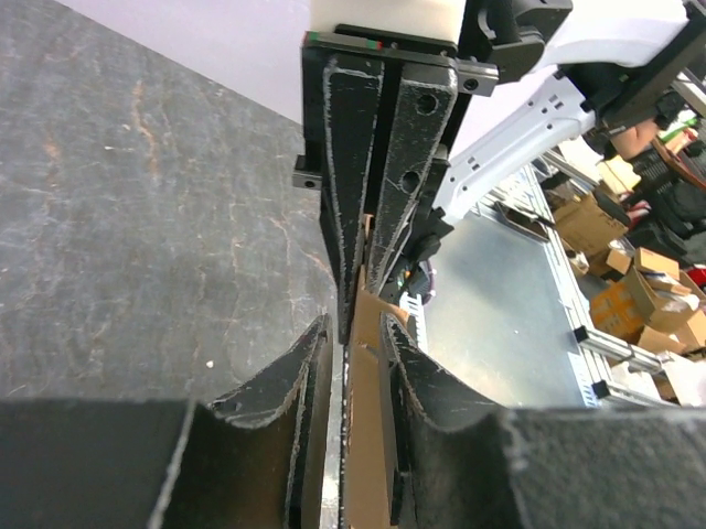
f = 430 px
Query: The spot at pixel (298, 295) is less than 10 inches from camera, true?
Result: no
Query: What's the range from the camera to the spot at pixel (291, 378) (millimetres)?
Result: 88 millimetres
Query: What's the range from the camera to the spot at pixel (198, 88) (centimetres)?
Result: 65 centimetres
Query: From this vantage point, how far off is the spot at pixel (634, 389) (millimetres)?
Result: 836 millimetres
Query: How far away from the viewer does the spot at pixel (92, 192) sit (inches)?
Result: 18 inches
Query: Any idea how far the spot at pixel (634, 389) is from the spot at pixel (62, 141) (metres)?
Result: 1.01 metres
